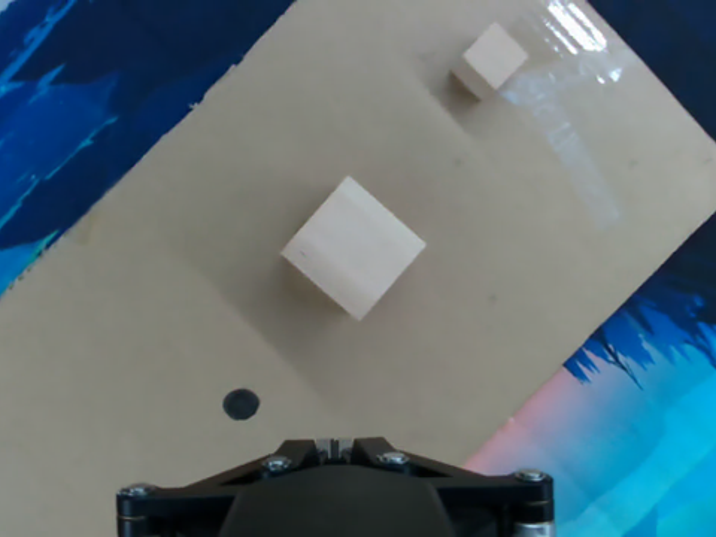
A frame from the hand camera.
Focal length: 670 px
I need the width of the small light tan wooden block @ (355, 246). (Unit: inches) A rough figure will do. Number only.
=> 2
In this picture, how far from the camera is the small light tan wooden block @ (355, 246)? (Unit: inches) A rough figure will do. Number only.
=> 15
